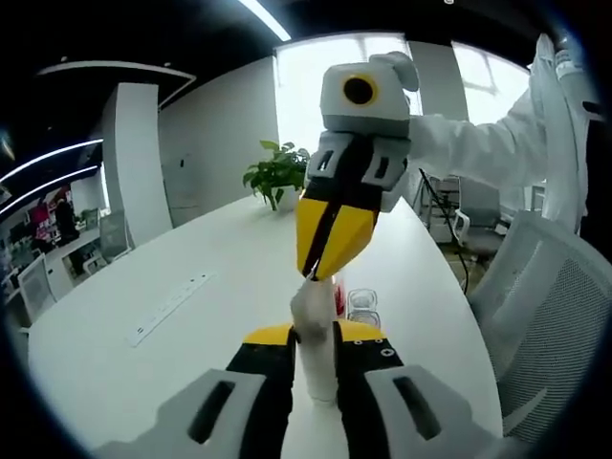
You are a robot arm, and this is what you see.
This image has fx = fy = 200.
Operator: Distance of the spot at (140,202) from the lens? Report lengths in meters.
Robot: 1.88
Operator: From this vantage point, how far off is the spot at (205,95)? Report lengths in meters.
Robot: 2.21
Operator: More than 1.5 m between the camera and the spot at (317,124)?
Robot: Yes.
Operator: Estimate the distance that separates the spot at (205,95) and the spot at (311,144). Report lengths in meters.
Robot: 1.87
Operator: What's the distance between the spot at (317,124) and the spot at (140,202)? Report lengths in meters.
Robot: 2.46
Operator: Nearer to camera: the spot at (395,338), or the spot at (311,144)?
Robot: spot at (395,338)
